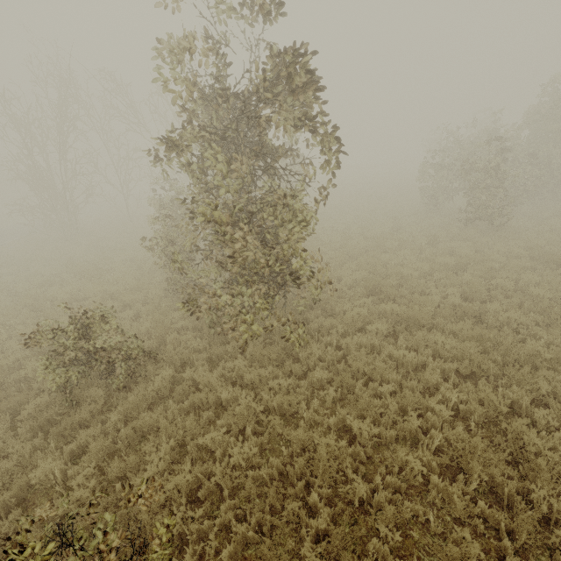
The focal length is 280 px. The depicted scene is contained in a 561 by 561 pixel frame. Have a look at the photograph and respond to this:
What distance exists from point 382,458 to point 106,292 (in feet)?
39.3

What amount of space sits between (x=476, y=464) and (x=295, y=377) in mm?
3700

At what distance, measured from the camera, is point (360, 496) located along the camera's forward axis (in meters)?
4.31

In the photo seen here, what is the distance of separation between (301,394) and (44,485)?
4.98 metres

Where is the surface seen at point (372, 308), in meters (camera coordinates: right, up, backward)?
(2.87, -0.86, -8.70)

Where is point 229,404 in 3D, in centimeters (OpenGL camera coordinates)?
(-112, -272, -614)

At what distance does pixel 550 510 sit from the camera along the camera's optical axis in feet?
12.7

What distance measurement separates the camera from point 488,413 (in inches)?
206

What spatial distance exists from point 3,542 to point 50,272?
14296 millimetres

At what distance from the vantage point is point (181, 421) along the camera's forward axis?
5652mm

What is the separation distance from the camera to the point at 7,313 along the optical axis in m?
10.5

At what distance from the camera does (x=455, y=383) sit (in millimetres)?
6246

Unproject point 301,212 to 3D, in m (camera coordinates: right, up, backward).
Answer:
(0.42, 1.32, -5.45)

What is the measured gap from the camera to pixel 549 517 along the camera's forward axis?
13.0ft

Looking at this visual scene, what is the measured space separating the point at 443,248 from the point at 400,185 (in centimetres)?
2055

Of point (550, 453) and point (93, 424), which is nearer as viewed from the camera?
point (550, 453)

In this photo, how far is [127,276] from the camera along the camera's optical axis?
1334 centimetres

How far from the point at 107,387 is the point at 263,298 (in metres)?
4.61

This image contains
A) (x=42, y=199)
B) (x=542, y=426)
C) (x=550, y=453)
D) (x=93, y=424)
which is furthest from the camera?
(x=42, y=199)

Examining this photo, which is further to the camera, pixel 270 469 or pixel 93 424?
pixel 93 424

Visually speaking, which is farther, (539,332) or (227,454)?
(539,332)

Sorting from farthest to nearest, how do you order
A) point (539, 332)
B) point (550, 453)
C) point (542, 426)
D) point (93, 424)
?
point (539, 332) > point (93, 424) > point (542, 426) > point (550, 453)

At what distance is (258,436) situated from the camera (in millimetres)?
5508
